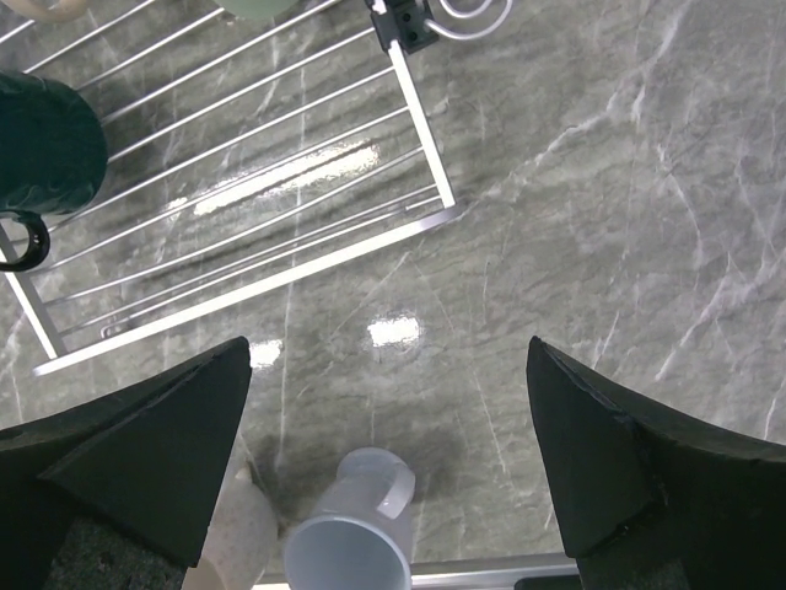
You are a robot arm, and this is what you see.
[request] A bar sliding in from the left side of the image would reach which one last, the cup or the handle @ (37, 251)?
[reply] the cup
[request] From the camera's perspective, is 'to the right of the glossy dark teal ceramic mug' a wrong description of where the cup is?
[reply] no
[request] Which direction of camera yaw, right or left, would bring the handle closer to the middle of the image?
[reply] left
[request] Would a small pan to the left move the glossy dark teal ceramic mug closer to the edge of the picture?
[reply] no
